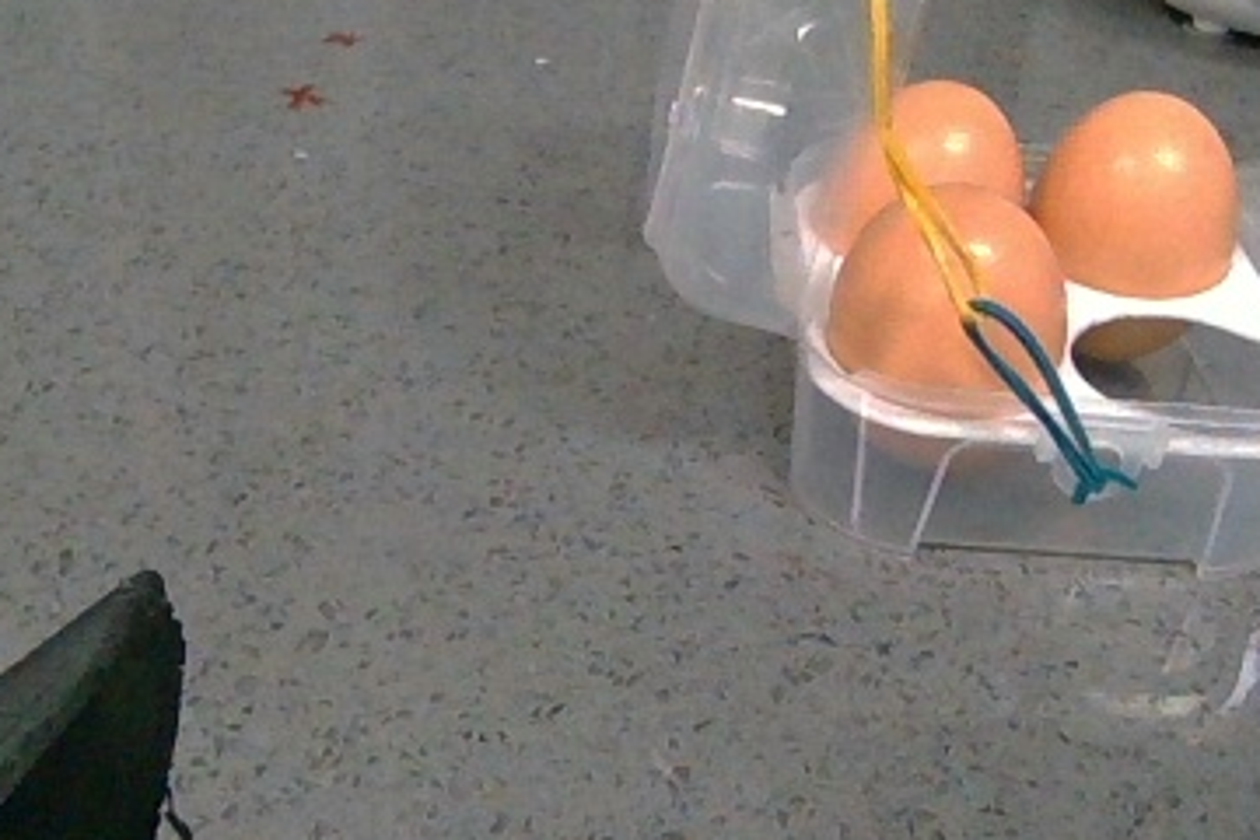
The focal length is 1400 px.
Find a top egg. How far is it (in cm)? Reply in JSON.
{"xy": [1135, 204], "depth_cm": 28.4}
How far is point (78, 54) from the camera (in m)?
0.443
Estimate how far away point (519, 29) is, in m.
0.480
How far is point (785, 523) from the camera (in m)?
0.264
